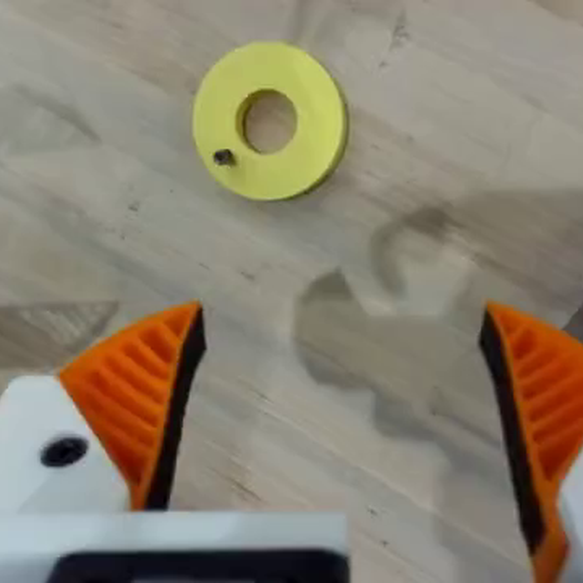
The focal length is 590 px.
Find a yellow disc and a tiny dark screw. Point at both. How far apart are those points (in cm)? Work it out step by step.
Yellow disc: at (268, 120), depth ≈ 35.4 cm
Tiny dark screw: at (224, 156), depth ≈ 34.1 cm
Difference in the image plane ≈ 3.4 cm
Depth difference = 35.4 − 34.1 = 1.3 cm
Distance = √(difference in the image plane² + depth difference²) = √(3.4² + 1.3²) = 3.6 cm
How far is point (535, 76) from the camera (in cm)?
33.2
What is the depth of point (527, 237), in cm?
34.1
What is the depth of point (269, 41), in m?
0.352
